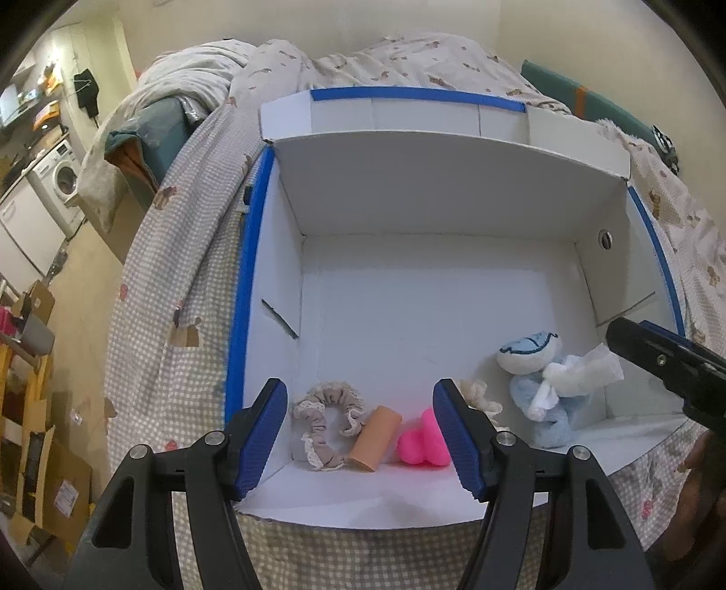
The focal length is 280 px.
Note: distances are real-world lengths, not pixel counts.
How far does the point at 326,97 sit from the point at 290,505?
45.5 cm

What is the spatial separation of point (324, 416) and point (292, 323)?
7.9 cm

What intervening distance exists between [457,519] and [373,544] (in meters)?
0.113

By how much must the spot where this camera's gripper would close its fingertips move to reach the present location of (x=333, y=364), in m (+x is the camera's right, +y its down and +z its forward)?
(-0.023, 0.013, 0.104)

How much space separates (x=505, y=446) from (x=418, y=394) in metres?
0.156

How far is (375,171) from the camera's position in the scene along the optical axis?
19.8cm

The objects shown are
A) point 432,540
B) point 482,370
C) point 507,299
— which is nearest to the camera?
point 432,540

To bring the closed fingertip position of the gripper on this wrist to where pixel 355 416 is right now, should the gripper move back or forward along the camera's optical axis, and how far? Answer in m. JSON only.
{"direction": "forward", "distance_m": 0.076}

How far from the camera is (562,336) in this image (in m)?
0.232

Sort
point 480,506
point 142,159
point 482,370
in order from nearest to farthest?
point 480,506
point 482,370
point 142,159

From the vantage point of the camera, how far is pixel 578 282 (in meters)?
0.250

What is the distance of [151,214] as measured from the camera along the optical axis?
0.986 feet

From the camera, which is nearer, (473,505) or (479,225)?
(473,505)

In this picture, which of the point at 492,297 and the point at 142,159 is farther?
the point at 142,159

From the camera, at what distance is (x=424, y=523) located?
0.091 metres

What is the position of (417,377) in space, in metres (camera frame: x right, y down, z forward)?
(0.048, 0.057, 0.226)

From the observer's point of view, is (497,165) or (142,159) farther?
(142,159)

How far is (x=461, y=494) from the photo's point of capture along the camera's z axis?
119 millimetres

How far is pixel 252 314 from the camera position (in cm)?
13.9

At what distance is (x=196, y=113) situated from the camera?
1.261 feet

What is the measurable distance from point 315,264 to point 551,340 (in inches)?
9.09

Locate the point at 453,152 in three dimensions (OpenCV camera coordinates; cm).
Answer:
(7.0, -11.6, 17.6)

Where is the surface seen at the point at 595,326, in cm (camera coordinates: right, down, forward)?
(26.5, 2.0, 23.2)

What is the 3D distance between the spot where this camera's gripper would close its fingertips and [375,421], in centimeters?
8.6

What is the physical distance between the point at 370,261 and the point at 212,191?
26.6cm

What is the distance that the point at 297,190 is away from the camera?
0.215m

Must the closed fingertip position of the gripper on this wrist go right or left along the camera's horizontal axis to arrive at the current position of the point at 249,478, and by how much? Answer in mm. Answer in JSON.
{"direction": "left", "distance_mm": 33}
